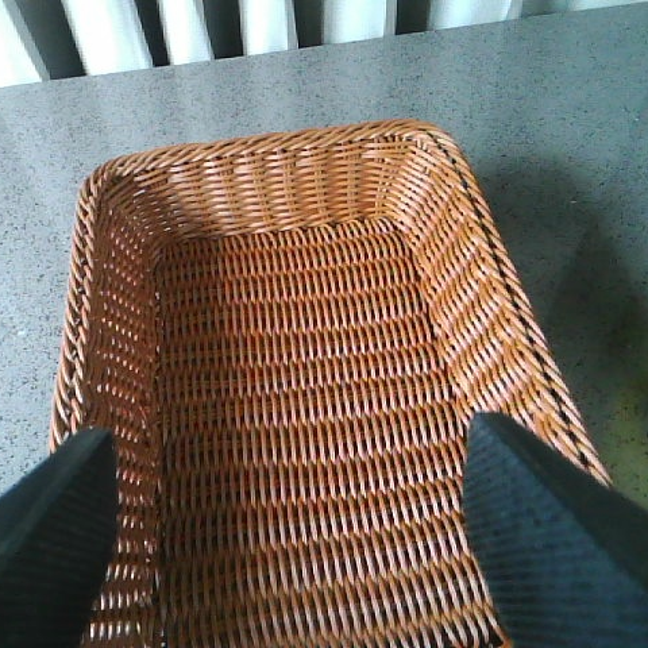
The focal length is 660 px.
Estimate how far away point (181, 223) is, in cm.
45.7
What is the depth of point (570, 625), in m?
0.080
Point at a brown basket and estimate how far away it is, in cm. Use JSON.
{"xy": [299, 309], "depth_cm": 41.9}
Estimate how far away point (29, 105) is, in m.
0.587
